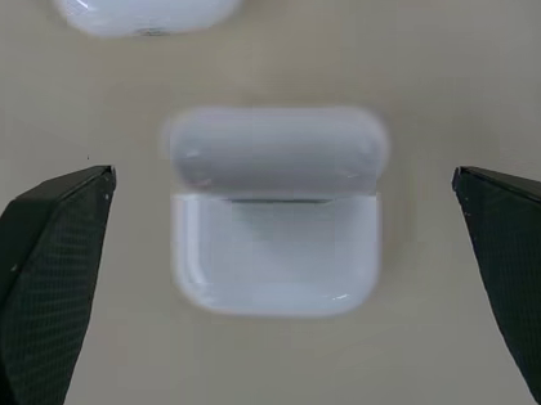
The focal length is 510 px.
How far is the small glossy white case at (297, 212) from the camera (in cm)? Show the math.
Physical span ≈ 4.7 cm
Opposite edges: (171, 212), (378, 212)
Apparent span = 378 - 171 = 207 px
Distance = focal length * physical span / apparent span = 510 * 4.7 / 207 = 11.6 cm
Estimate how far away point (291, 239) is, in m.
0.115
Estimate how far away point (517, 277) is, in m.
0.078
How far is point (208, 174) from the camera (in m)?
0.105
